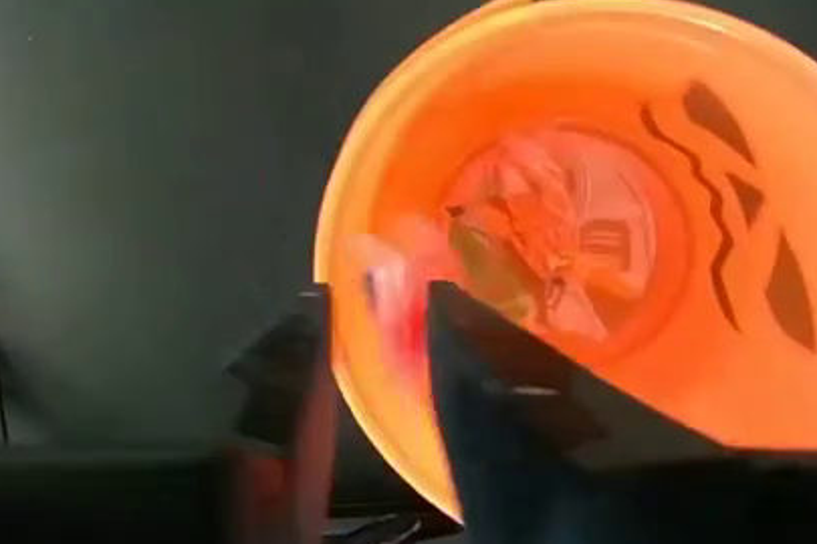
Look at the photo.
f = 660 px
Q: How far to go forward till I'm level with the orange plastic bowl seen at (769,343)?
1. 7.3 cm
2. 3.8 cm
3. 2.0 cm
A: 1.
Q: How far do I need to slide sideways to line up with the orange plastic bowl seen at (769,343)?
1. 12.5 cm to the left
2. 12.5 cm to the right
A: 2.
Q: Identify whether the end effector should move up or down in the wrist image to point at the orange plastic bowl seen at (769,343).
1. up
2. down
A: 2.
